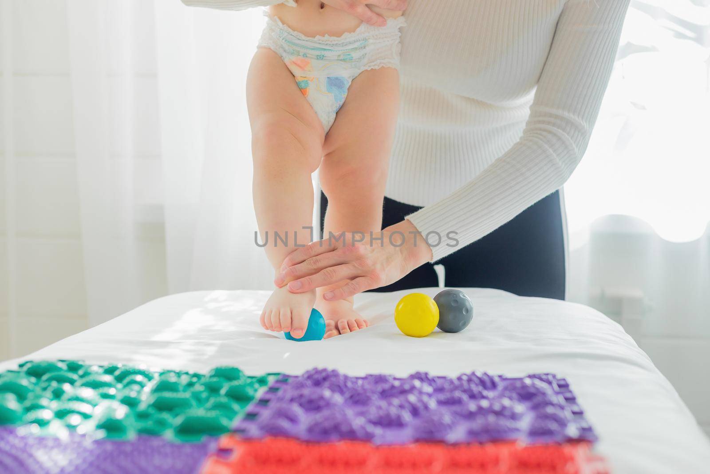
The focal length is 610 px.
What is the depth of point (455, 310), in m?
0.978
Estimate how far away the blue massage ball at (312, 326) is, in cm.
97.7
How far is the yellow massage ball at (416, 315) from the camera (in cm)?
95.0
